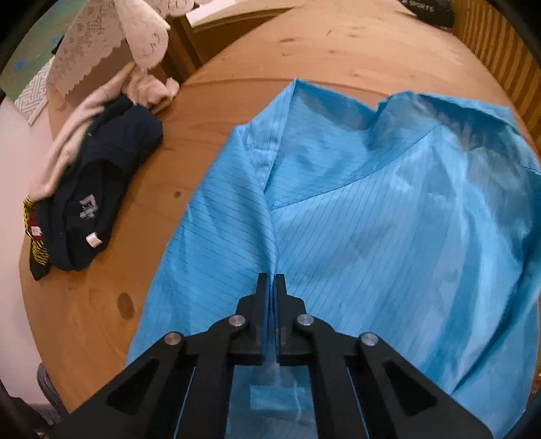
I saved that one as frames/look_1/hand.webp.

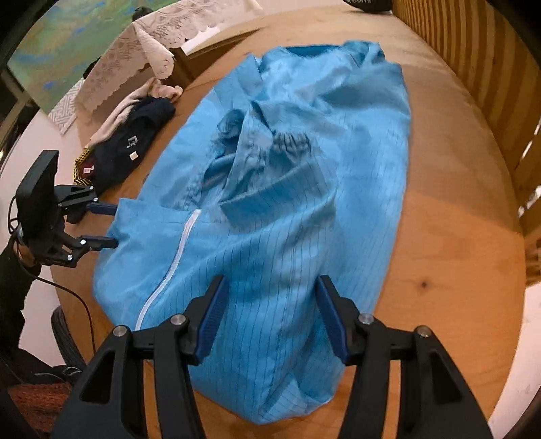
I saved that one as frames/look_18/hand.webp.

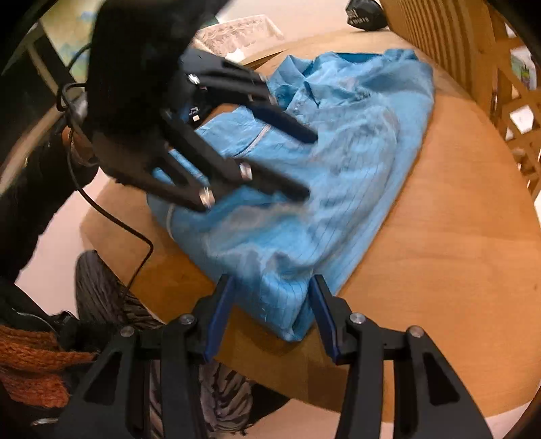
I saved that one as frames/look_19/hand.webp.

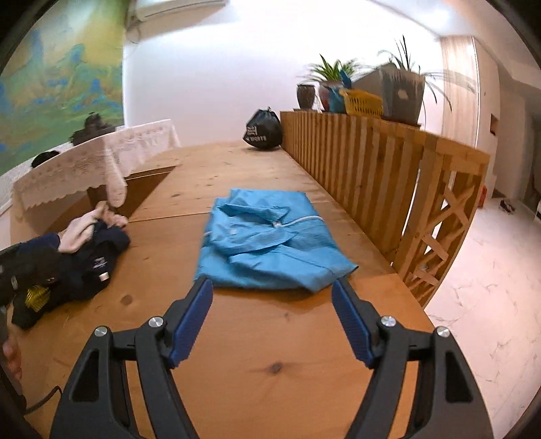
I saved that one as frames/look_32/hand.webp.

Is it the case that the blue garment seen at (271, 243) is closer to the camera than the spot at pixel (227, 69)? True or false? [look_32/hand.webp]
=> True.
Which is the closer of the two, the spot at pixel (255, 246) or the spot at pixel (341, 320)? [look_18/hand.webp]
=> The spot at pixel (341, 320).
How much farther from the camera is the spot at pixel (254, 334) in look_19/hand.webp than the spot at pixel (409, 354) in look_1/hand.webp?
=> 2.4 inches.
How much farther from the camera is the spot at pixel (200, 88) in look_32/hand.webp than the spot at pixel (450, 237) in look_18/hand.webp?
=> 45.8 inches.
